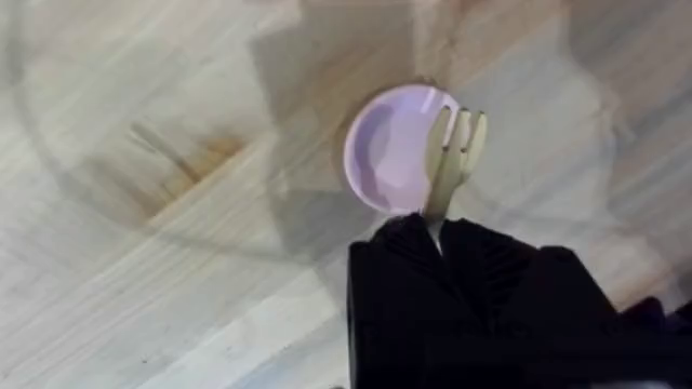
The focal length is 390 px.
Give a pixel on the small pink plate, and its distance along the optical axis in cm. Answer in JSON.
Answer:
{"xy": [386, 151], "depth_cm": 24.0}

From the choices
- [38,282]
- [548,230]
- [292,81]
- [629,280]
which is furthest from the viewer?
[629,280]

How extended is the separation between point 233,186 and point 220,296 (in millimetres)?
82

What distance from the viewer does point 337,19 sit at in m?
0.21

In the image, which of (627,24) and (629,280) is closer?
(627,24)

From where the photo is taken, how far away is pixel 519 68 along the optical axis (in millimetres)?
238

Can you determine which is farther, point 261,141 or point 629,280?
point 629,280

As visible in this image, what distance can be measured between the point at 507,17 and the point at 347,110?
10.5 centimetres

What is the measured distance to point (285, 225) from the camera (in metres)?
0.25

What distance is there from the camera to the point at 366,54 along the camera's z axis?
0.716 ft

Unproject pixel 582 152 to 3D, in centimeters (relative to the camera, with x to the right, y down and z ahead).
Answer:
(16.6, -3.2, 27.3)

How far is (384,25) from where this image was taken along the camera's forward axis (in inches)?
8.41

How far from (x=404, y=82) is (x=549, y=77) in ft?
0.31

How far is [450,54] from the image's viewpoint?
0.23 metres

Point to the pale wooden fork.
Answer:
(456,150)

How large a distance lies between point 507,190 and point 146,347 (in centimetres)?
27.4

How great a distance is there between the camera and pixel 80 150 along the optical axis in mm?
212

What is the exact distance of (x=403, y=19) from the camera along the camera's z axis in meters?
0.21

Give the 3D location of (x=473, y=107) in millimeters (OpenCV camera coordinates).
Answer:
(80, -56, 243)
